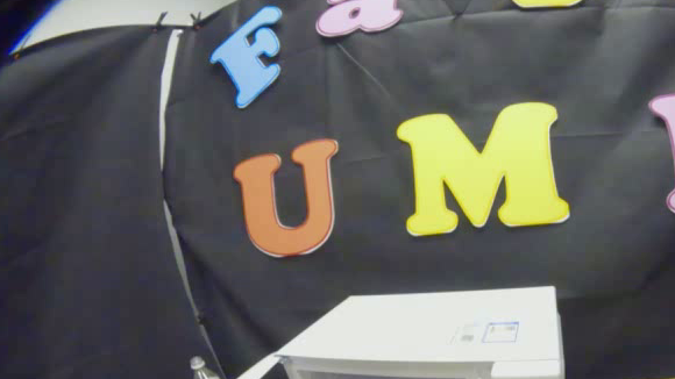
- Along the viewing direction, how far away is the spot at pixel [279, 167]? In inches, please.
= 38.4
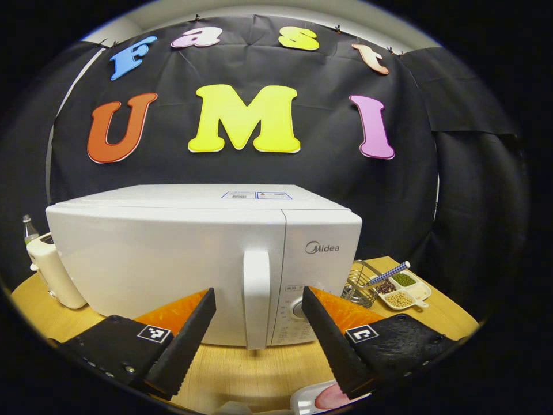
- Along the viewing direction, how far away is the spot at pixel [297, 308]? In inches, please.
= 6.6
